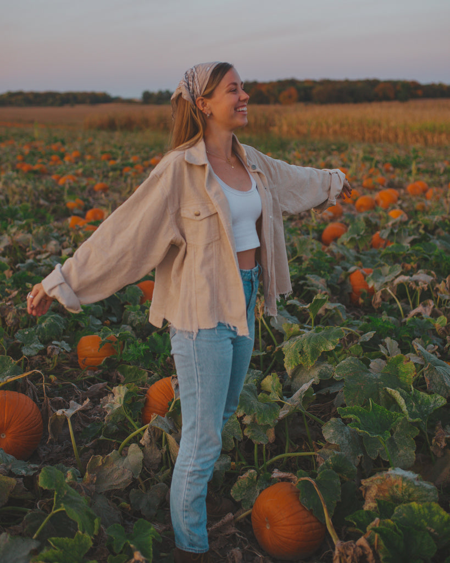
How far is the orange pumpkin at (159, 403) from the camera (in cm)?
270.9
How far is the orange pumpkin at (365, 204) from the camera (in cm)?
694.1
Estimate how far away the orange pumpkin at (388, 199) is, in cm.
670.3
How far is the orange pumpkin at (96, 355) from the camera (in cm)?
321.3
